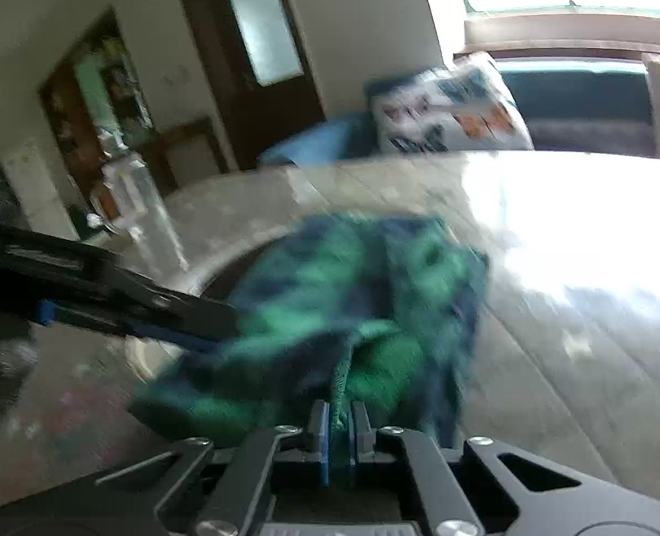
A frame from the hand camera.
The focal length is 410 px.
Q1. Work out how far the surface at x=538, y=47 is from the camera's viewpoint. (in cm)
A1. 172.6

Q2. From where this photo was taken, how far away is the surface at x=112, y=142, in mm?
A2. 4431

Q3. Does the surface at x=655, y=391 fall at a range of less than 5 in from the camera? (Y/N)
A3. N

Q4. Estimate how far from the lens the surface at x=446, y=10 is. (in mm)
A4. 1875

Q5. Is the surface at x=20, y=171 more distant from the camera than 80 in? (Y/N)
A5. Y

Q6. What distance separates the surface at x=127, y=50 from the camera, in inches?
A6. 110.7

